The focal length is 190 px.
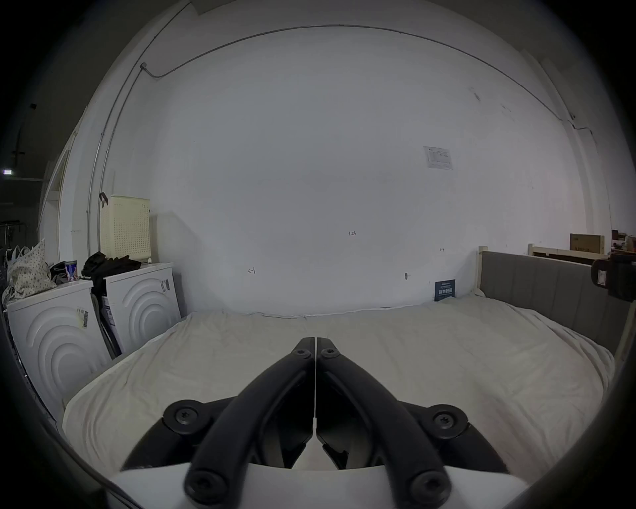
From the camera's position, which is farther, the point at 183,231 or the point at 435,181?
the point at 183,231

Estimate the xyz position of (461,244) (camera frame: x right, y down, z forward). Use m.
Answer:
(1.001, -0.078, 1.079)

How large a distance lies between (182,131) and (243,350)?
5.670ft

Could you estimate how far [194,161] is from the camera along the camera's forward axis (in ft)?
3.66

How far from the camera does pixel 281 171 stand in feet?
3.60

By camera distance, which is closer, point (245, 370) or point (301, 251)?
point (245, 370)

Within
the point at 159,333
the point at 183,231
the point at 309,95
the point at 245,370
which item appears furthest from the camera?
the point at 183,231

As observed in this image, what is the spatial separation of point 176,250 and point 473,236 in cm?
221.7

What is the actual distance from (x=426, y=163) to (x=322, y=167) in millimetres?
714

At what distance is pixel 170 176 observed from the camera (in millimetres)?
1136

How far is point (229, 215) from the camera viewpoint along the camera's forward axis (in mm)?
1137

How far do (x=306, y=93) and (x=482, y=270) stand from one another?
1.75 metres

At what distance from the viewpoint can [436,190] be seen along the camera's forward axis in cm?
105.9

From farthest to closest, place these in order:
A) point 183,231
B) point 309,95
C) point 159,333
1. point 183,231
2. point 309,95
3. point 159,333

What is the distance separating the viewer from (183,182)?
113.5 centimetres

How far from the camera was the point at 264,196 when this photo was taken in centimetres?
111.5

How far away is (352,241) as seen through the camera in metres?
1.11

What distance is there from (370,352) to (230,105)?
1.82 meters

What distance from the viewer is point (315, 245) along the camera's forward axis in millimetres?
1126

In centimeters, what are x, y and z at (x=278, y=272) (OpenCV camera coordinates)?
(-24.8, 10.3, 115.1)

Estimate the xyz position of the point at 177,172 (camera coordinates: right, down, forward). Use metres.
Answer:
(-1.121, -0.660, 1.130)

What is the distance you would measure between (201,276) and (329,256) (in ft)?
3.01
